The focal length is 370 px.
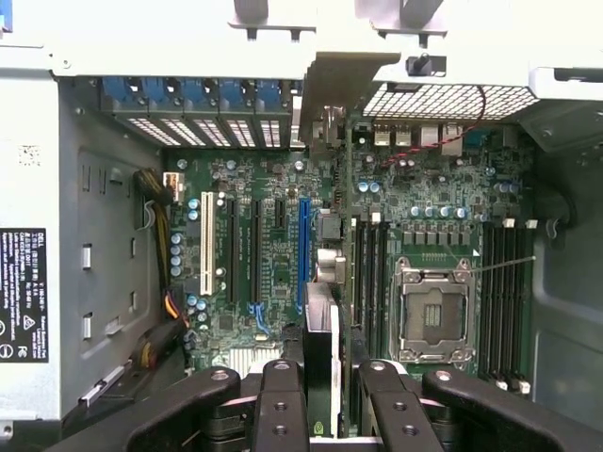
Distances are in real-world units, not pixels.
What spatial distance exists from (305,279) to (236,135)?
0.439 feet

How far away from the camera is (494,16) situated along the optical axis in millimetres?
345

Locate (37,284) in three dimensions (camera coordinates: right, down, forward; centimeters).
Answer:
(-12.5, 2.6, 17.4)

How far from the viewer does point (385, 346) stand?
32.6 cm

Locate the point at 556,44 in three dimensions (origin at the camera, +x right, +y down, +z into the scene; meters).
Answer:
(0.242, -0.176, 0.347)

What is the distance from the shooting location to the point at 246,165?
12.59 inches

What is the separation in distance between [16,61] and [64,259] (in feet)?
0.307

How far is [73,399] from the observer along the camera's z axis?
188mm

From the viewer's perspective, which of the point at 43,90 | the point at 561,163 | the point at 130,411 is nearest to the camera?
the point at 130,411

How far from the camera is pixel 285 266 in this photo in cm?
32.3

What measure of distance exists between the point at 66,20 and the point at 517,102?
1.246 ft

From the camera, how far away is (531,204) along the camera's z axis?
0.330 metres

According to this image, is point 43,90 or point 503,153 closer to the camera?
point 43,90

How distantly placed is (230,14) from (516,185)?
0.299m

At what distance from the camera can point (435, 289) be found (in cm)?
32.6

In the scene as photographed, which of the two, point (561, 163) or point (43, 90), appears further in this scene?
point (561, 163)

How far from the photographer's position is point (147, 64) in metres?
0.169

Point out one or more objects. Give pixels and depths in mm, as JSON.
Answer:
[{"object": "blue-tabbed slot covers", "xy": [203, 99], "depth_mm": 205}, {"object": "gpu", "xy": [320, 362], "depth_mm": 119}, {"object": "CPU socket", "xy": [432, 315], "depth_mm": 328}]
